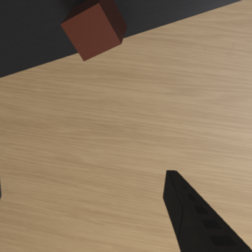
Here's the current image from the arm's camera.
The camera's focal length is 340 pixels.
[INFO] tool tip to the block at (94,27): 122 mm
